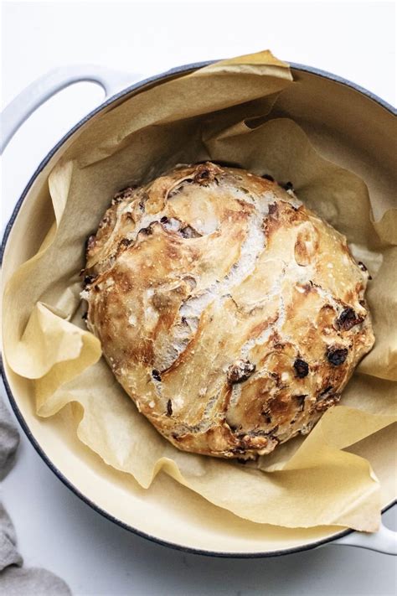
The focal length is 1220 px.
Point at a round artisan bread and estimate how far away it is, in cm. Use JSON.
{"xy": [225, 308], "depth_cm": 78.7}
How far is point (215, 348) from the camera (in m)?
0.788
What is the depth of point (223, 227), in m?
0.792
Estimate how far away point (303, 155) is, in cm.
82.3
